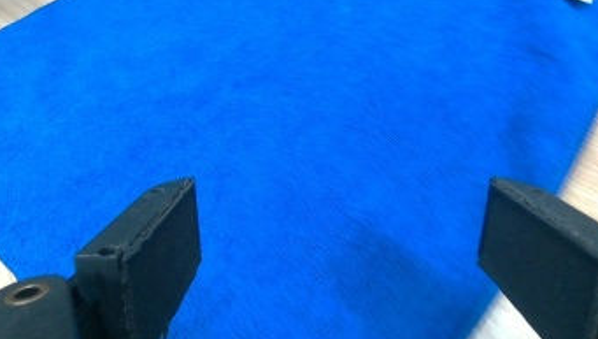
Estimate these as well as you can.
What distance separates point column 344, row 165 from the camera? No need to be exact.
0.16 m.

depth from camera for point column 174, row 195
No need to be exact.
Roughly 0.09 m from the viewpoint.

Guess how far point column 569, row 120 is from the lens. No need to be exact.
Point column 569, row 120 sits about 0.16 m away.

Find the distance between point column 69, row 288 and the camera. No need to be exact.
Maybe 0.06 m.

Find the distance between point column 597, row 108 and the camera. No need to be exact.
Point column 597, row 108 sits about 0.16 m away.

